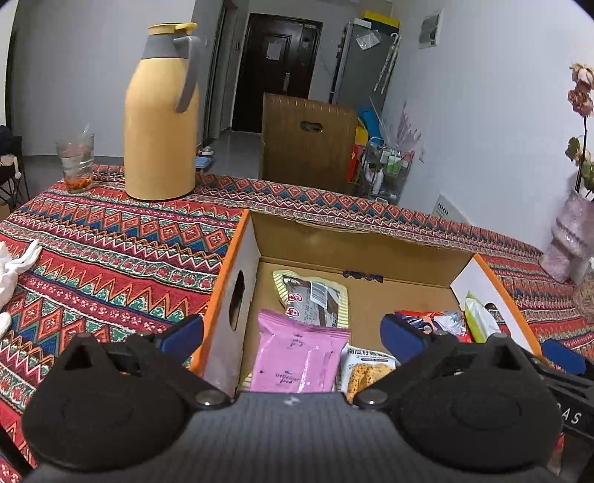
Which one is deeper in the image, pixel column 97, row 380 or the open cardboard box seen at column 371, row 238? Farther: the open cardboard box seen at column 371, row 238
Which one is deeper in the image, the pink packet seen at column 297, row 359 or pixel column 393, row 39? Farther: pixel column 393, row 39
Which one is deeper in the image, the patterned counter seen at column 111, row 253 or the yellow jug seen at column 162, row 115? Farther: the yellow jug
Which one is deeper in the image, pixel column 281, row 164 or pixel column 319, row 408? Farther: pixel column 281, row 164
